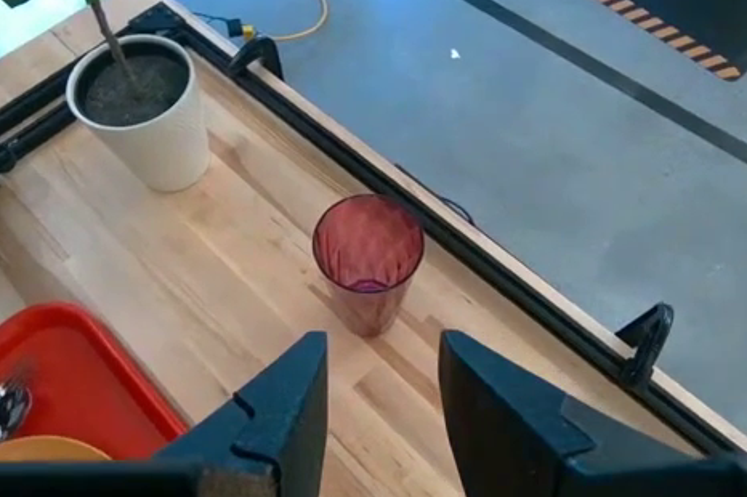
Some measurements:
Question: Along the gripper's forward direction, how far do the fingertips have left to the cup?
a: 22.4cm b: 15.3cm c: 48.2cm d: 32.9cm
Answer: d: 32.9cm

